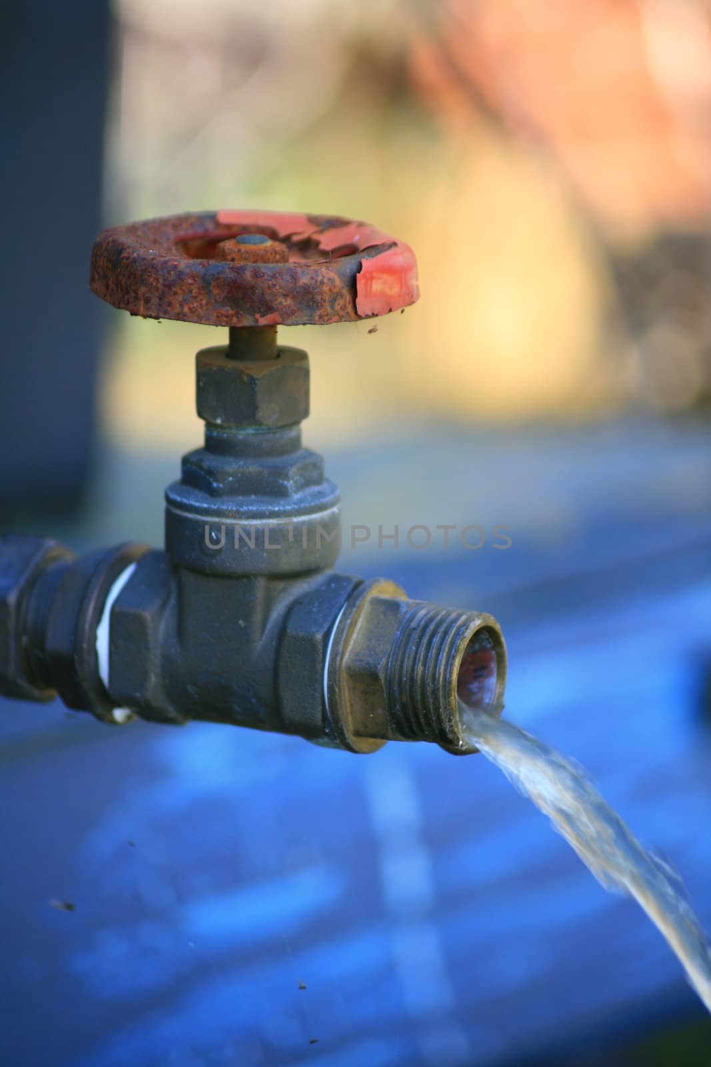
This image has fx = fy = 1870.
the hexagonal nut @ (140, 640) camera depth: 385 mm
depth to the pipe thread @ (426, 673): 360 mm
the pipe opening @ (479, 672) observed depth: 383 mm
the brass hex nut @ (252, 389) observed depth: 370 mm
